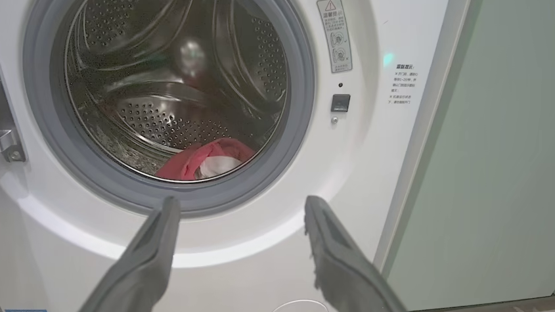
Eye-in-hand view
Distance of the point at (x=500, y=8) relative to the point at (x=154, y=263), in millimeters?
It comes to 460 millimeters.
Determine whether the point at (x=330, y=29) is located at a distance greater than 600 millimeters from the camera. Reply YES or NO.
NO
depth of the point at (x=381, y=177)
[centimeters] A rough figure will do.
About 46 centimeters from the camera.
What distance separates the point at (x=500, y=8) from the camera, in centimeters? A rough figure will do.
Roughly 38 centimeters from the viewpoint.
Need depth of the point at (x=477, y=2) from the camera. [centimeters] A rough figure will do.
38 centimeters, roughly.
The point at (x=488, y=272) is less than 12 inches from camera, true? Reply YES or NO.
NO
